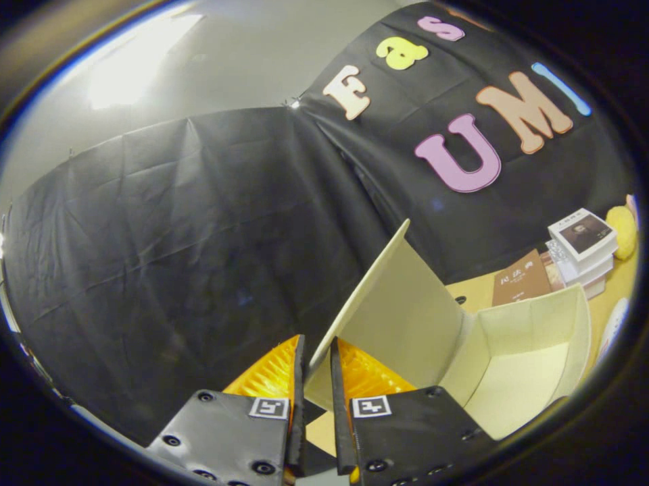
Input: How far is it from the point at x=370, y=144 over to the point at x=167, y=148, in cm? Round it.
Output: ~98 centimeters
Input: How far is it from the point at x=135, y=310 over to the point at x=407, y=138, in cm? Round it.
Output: ~129 centimeters
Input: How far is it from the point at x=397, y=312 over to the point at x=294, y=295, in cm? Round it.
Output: ~54 centimeters
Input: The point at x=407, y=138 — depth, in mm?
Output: ~891 millimeters
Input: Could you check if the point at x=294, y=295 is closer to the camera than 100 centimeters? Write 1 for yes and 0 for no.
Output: 1
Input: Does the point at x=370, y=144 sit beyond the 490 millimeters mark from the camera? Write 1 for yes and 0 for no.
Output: 1
